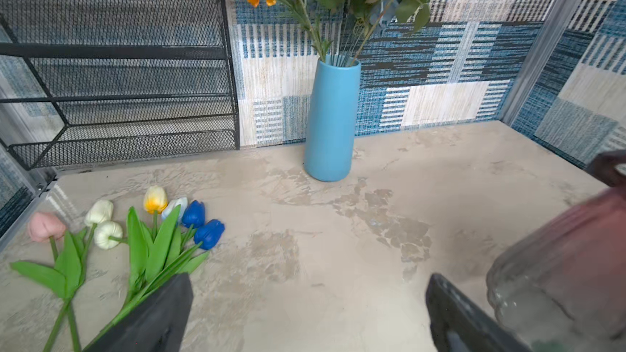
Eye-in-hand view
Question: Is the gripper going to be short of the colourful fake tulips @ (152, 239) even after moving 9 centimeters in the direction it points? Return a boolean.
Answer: true

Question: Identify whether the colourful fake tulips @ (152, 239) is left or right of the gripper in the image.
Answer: Hmm, left.

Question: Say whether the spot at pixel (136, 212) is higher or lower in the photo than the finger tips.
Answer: In the photo, the spot at pixel (136, 212) appears higher than the finger tips.

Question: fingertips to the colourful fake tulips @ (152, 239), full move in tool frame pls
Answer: It's 21.9 centimeters to the left, 18.1 centimeters down and 20.2 centimeters forward in the gripper's frame.

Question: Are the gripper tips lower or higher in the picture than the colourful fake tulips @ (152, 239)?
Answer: In the picture, the gripper tips appear lower than the colourful fake tulips @ (152, 239).

